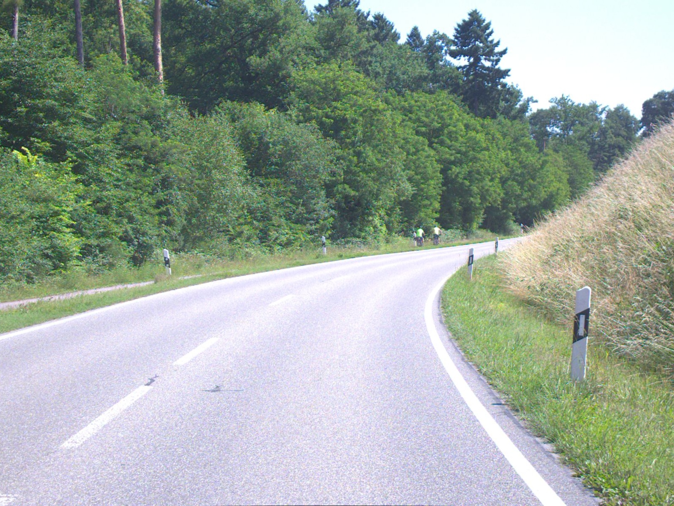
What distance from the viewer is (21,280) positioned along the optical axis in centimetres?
4639

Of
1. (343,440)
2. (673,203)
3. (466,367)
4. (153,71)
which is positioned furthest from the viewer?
(153,71)

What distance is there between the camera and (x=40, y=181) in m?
51.4

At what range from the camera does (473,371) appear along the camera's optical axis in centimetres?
1562

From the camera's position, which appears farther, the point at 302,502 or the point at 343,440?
the point at 343,440

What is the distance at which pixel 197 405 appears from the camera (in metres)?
12.4

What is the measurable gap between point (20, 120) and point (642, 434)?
49.2 metres

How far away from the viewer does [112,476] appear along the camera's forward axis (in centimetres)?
889

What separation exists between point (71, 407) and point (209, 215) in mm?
58468

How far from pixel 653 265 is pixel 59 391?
10693mm

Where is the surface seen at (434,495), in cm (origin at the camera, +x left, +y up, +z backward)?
(-56, -139, -832)

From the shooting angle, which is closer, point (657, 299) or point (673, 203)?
point (657, 299)

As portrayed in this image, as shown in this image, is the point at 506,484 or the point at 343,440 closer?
the point at 506,484

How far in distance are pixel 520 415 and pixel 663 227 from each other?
1407cm

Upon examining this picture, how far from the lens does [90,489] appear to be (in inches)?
331

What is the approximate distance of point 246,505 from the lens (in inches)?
313

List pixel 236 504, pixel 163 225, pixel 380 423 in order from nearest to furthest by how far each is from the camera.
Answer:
pixel 236 504
pixel 380 423
pixel 163 225

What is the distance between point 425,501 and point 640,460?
1379 mm

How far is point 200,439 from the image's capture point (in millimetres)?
10482

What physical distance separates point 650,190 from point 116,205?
95.2 feet

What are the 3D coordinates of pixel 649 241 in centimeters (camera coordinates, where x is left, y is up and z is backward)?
(-506, 19, -2342)

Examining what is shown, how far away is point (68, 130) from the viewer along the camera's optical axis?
5583 cm

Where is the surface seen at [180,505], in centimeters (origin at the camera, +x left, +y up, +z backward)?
(87, -139, -799)
